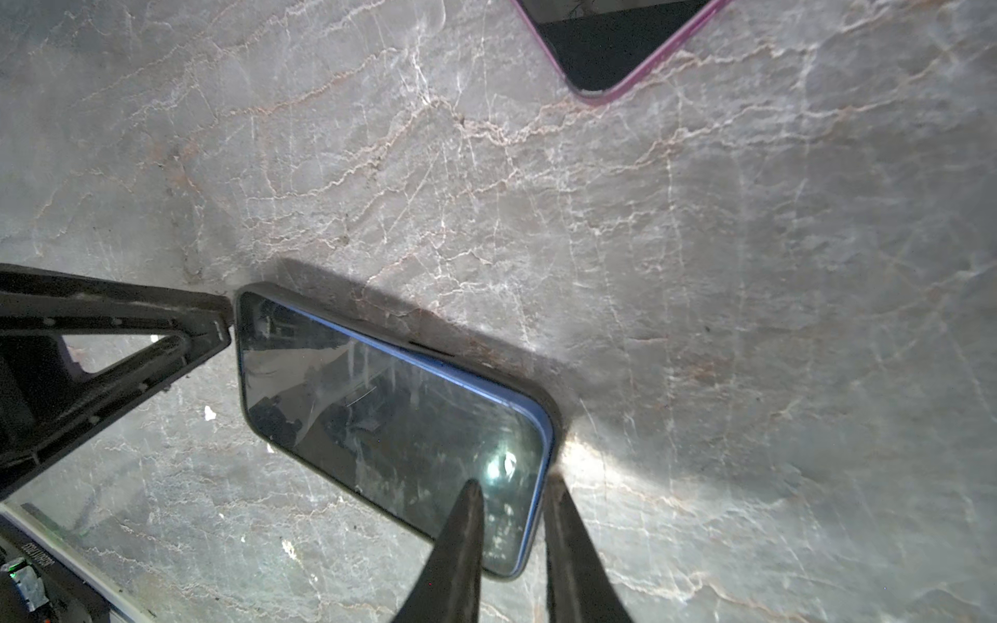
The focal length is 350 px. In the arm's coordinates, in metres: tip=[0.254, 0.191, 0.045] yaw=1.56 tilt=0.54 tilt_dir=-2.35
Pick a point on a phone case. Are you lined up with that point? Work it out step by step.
Phone case: pixel (458, 370)
Going straight down, the gripper lands at: (535, 455)
Offset right in the picture ≈ -0.028 m
Offset up in the picture ≈ 0.024 m
Picture right, in the arm's axes = (cos(yaw), sin(yaw)) = (cos(1.56), sin(1.56)) = (0.011, 1.000)
Picture up, in the arm's axes = (-sin(yaw), cos(yaw)) = (-1.000, 0.011)
Move = offset right × picture right + offset up × picture up = -0.028 × (0.011, 1.000) + 0.024 × (-1.000, 0.011) = (-0.024, -0.028) m
Goal = tip + move = (0.254, 0.191) + (-0.024, -0.028) = (0.230, 0.163) m
Length of the move = √((-0.024)² + (-0.028)²) = 0.037 m
Lined up (within 0.02 m)? 0.037 ≥ 0.02, so no
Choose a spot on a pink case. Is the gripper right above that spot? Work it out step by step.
Pink case: pixel (593, 98)
Going straight down, the gripper lands at: (535, 455)
Offset right in the picture ≈ 0.016 m
Offset up in the picture ≈ 0.104 m
Picture right, in the arm's axes = (cos(yaw), sin(yaw)) = (cos(1.56), sin(1.56)) = (0.011, 1.000)
Picture up, in the arm's axes = (-sin(yaw), cos(yaw)) = (-1.000, 0.011)
Move = offset right × picture right + offset up × picture up = 0.016 × (0.011, 1.000) + 0.104 × (-1.000, 0.011) = (-0.104, 0.017) m
Goal = tip + move = (0.254, 0.191) + (-0.104, 0.017) = (0.150, 0.208) m
Length of the move = √((-0.104)² + 0.017²) = 0.105 m
Lined up (within 0.02 m)? 0.105 ≥ 0.02, so no
